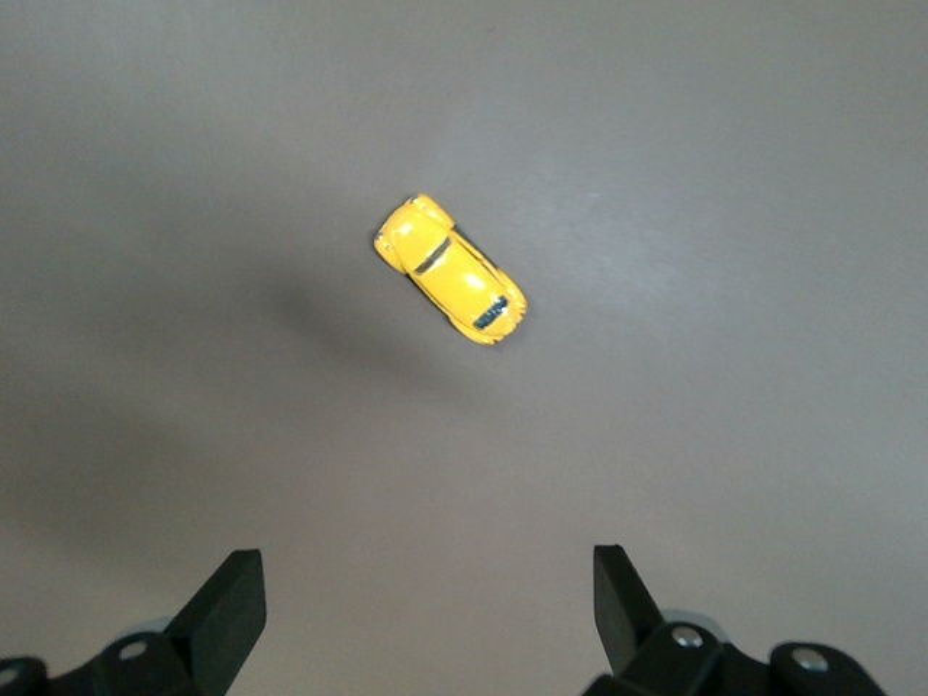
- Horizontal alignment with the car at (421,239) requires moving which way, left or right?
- Left, as far as I can tell.
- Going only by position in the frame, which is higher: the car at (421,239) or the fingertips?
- The car at (421,239) is higher in the frame.
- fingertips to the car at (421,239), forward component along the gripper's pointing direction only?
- 17.8 cm ahead.
